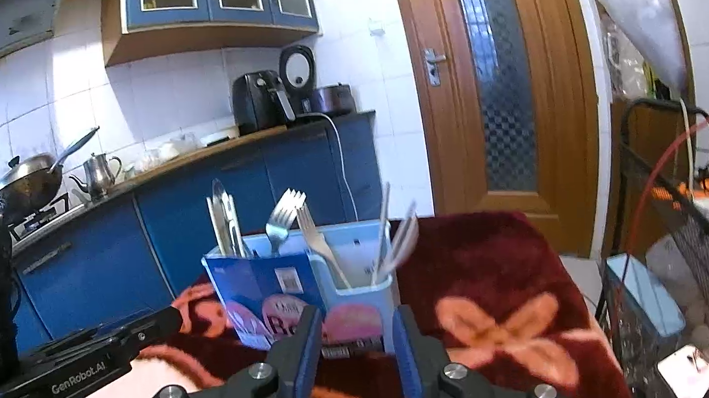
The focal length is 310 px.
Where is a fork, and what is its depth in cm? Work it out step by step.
Location: (283, 216)
Opposite edges: (270, 243), (294, 191)
Apparent size = √((294 − 270)² + (243 − 191)²) = 57 px
Actual size ≈ 6.4 cm
Depth = focal length × actual size ÷ apparent size = 310 × 6.4 ÷ 57 = 34.8 cm
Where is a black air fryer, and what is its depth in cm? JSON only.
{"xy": [261, 103], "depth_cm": 115.6}
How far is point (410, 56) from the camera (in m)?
1.26
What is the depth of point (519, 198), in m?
1.31
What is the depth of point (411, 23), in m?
1.17
